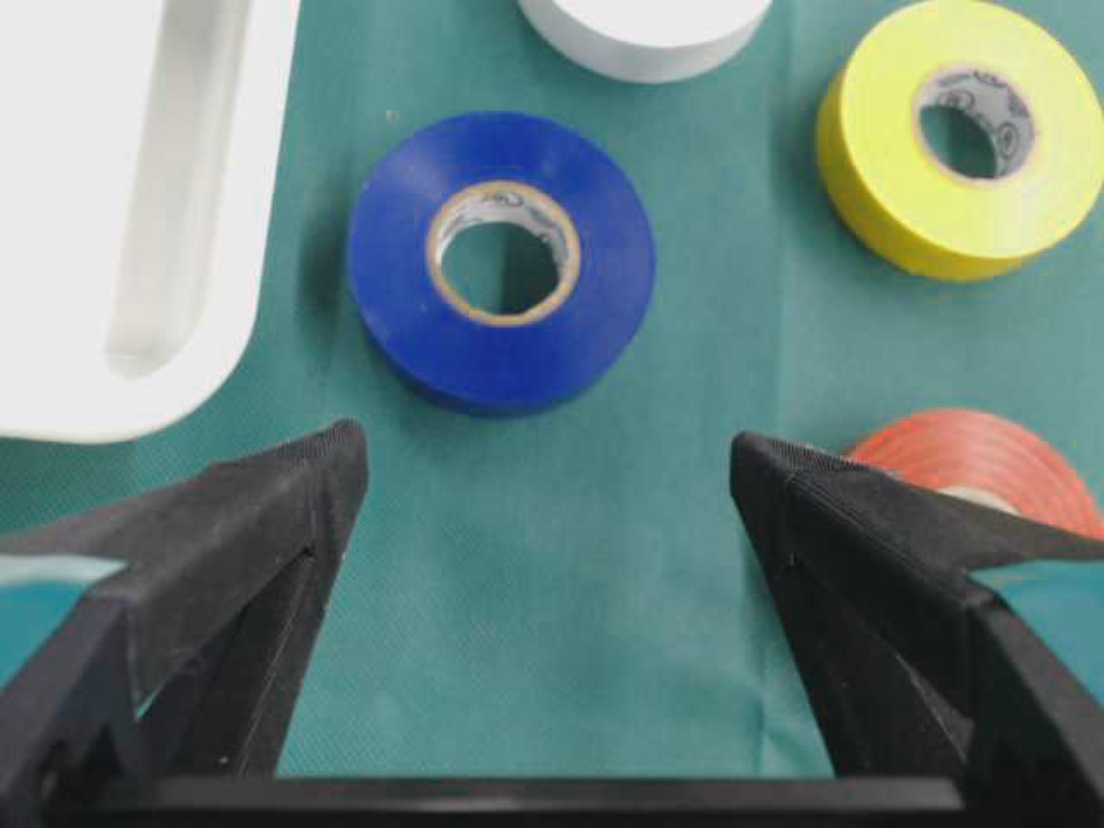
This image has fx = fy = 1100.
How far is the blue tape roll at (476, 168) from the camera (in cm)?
26.9
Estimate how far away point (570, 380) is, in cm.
26.0
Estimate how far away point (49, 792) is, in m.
0.086
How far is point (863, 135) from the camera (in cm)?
28.4
